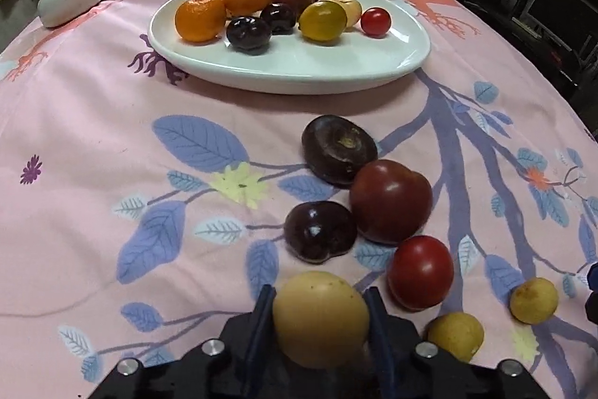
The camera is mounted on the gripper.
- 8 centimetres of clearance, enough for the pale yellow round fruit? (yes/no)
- Yes
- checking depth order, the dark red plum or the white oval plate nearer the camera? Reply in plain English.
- The dark red plum is closest.
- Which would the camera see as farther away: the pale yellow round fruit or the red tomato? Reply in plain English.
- The red tomato is the farther one.
